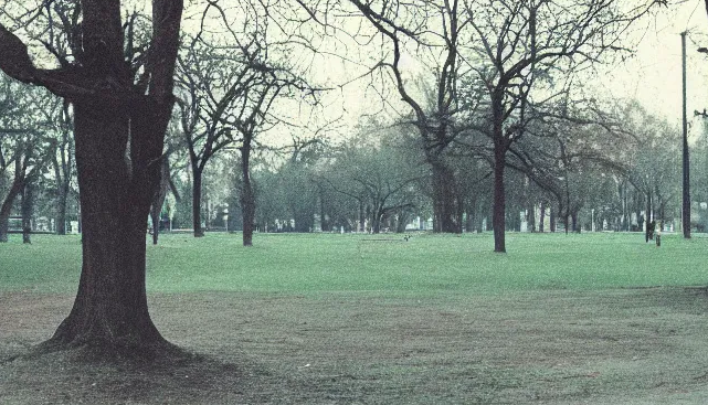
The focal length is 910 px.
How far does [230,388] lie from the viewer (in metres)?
8.21

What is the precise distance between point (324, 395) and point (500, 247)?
2627 centimetres

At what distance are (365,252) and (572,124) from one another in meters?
9.52

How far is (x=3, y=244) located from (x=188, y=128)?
35.1ft

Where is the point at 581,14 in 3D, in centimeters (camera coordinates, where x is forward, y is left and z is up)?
(1637, -412, 340)

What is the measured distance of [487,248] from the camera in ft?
118

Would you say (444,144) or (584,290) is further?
(444,144)

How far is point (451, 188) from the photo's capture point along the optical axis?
52.6 metres

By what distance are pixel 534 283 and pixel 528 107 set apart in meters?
15.2

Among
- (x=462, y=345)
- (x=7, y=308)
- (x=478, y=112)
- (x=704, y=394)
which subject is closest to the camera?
(x=704, y=394)

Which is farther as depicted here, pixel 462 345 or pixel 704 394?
pixel 462 345

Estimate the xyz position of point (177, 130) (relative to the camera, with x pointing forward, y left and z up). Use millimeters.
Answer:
(50350, 9620, 3905)

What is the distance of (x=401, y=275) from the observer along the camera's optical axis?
924 inches

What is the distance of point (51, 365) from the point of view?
890cm

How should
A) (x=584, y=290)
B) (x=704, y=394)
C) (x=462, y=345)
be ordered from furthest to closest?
(x=584, y=290) → (x=462, y=345) → (x=704, y=394)

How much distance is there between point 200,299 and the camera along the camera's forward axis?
1744 centimetres

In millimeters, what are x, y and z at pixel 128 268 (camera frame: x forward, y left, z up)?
(9336, 2280, -674)

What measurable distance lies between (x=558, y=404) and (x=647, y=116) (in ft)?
228

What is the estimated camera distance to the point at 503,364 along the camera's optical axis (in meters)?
9.45

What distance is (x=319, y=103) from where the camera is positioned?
39.3 ft

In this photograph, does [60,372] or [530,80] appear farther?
[530,80]

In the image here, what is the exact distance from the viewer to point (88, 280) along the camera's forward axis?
940 centimetres

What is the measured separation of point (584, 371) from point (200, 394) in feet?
12.4
